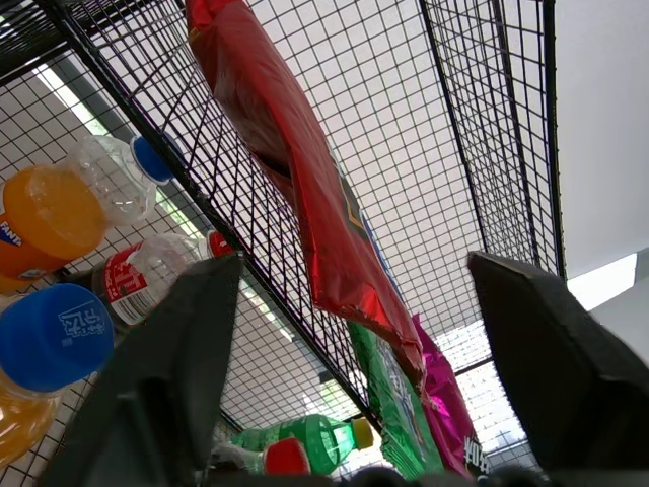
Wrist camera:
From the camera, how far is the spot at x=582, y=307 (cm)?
The camera is 7.5 centimetres from the spot at x=582, y=307.

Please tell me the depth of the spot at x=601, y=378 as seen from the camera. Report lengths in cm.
The depth is 6.3 centimetres.

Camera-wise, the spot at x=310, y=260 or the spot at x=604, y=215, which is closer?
The spot at x=310, y=260 is the nearer one.

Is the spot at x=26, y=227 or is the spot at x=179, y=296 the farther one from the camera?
The spot at x=26, y=227.

